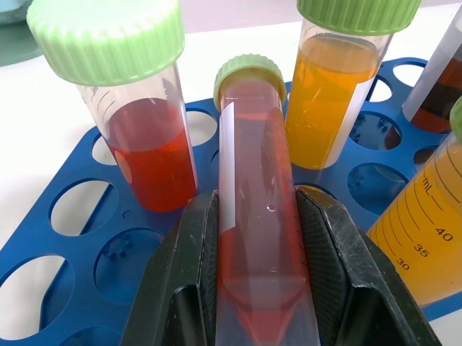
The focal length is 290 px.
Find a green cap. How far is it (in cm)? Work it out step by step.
Pixel: (97, 42)
Edges: (38, 43), (183, 43)
Apparent span = 183 - 38 = 145 px
Real span ~ 3.8 cm
Depth = focal length * real span / apparent span = 290 * 3.8 / 145 = 7.6 cm
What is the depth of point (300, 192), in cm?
9.3
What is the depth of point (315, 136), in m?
0.134
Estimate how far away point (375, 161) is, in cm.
15.0
